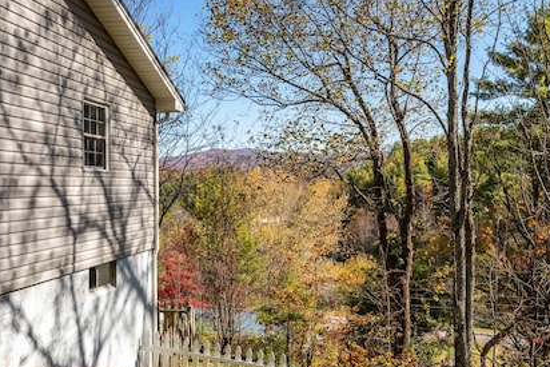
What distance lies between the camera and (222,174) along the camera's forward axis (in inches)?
698

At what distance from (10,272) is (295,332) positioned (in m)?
13.5

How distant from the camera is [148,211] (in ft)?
35.0

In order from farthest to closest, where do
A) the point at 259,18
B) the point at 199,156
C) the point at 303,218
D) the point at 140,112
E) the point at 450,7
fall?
1. the point at 303,218
2. the point at 199,156
3. the point at 259,18
4. the point at 450,7
5. the point at 140,112

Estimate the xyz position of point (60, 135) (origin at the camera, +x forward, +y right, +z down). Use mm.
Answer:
(7304, -3344, -747)

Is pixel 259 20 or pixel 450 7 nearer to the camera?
pixel 450 7

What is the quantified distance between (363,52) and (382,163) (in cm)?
359

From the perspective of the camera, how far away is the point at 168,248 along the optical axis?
19.6 m

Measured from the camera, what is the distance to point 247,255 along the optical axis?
1900 cm

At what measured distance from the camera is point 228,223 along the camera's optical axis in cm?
1725

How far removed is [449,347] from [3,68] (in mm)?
17537

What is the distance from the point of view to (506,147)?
19630 mm

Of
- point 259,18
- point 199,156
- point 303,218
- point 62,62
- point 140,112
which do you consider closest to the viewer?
point 62,62

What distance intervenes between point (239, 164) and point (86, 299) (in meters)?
11.3

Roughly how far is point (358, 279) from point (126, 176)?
14.6 meters

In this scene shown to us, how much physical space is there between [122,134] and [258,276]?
11620mm

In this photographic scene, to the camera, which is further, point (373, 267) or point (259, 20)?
point (373, 267)

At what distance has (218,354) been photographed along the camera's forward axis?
900 cm

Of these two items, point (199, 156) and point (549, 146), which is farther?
point (199, 156)

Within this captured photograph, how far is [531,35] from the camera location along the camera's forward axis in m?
16.7

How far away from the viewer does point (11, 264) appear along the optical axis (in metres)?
6.11

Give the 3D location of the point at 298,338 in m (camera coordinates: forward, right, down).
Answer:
(17.98, 0.85, 5.80)

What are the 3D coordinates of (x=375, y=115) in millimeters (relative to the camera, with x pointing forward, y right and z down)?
(14995, 3060, -2077)
